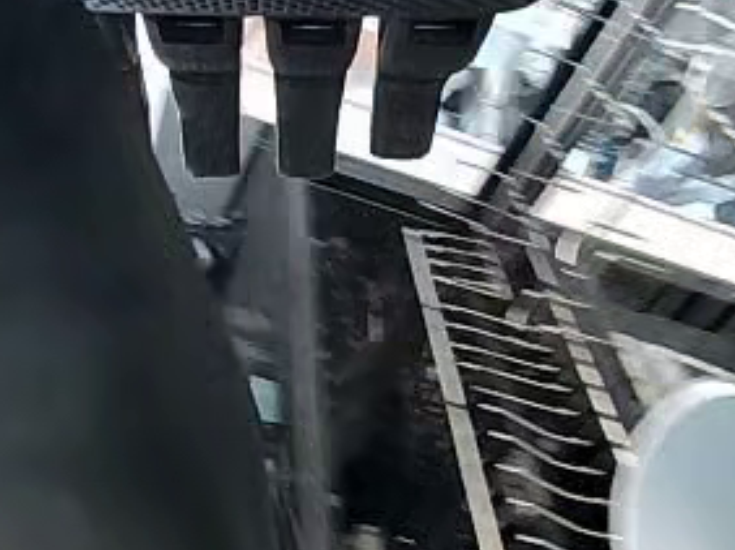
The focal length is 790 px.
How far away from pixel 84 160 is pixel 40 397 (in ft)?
0.060

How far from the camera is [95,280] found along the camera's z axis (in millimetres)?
58

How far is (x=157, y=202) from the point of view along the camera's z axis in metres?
0.065

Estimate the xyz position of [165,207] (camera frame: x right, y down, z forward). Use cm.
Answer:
(-1.8, -0.6, 6.6)

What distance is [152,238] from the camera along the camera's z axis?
6.3cm

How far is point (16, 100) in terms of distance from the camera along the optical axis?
5.1 centimetres

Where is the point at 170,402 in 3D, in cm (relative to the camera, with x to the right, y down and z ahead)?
(-1.7, 1.1, 6.7)

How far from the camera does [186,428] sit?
70 mm

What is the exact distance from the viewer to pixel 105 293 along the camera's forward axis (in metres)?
0.059

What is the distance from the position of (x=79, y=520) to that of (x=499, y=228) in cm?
65.6

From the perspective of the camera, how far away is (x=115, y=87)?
0.197ft

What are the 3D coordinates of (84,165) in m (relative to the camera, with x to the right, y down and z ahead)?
(-0.021, -0.008, 0.056)

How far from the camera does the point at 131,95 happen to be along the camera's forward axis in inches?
2.47

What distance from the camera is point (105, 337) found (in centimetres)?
6.0
